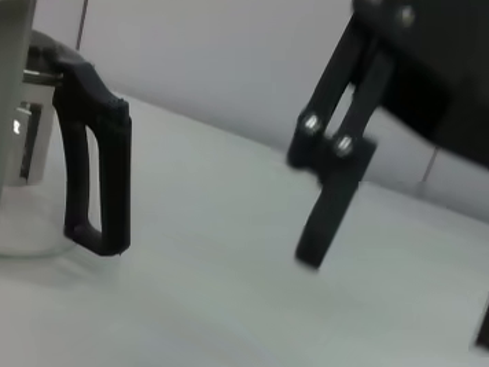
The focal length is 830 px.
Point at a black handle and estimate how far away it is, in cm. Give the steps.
Position in the image: (84, 102)
Edge pixels: (84, 60), (107, 255)
Apparent size = √((107 - 84)² + (255 - 60)²) = 196 px
Real size ≈ 11.0 cm
Distance = focal length · real size / apparent size = 830 · 11.0 / 196 = 46.6 cm
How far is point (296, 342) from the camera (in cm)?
50.6
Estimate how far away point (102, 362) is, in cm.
43.3
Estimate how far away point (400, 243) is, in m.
0.71
